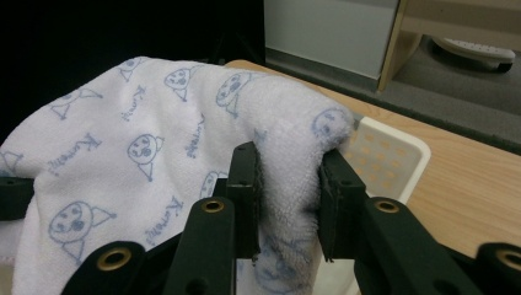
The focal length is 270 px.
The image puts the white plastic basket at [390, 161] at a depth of 25.0cm.
